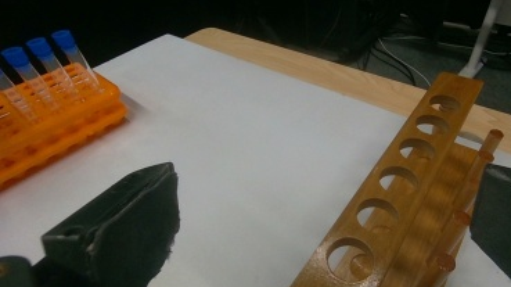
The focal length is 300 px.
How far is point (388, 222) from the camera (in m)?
0.239
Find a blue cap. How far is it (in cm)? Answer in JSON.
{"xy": [15, 56], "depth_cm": 28.2}
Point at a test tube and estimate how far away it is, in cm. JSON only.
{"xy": [38, 43], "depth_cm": 29.1}
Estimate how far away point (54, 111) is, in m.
0.333
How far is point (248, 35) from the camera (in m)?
1.562
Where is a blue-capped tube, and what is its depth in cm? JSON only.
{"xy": [18, 100], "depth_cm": 35.3}
